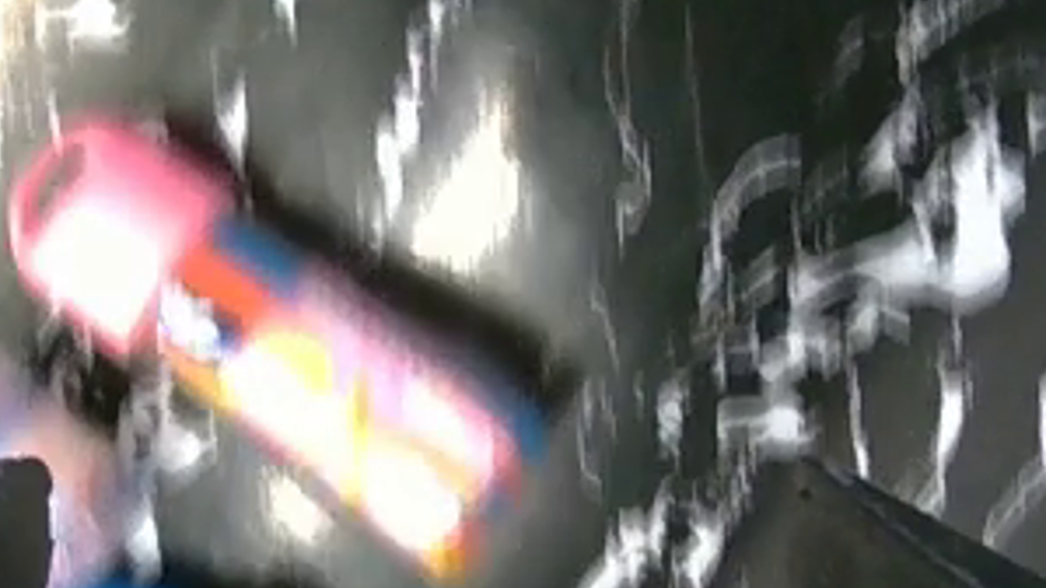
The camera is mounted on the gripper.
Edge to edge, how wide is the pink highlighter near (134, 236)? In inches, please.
1.6 in.
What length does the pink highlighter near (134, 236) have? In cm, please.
13.1 cm.
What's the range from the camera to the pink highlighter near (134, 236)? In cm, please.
29.8 cm.
